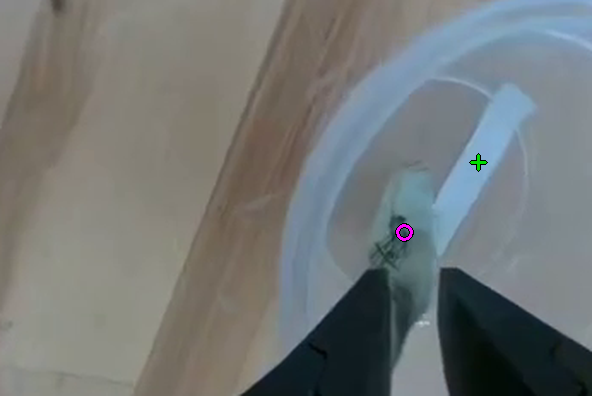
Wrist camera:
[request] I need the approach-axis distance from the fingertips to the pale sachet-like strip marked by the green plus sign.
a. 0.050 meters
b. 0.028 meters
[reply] a
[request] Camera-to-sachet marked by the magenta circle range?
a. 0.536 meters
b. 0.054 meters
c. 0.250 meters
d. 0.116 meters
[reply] d
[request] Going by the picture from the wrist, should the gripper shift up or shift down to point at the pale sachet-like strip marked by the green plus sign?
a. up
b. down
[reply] a
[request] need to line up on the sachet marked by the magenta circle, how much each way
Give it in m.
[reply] Left: 0.000 meters, up: 0.007 meters
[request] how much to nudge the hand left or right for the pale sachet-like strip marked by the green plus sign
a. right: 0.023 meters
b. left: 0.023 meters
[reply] a
